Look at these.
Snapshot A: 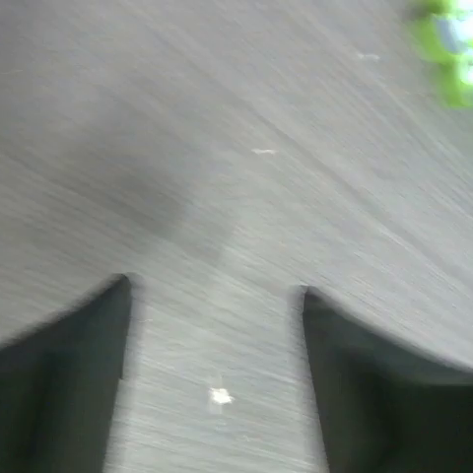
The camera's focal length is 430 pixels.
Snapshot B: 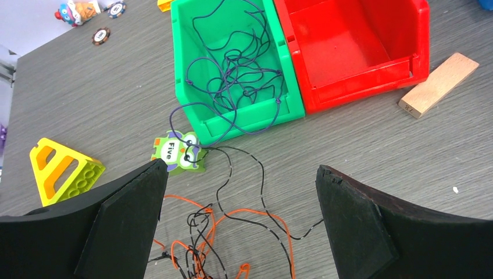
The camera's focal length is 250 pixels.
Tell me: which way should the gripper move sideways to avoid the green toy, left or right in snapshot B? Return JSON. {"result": "right"}
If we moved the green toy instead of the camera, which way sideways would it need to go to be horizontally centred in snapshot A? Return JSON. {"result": "left"}
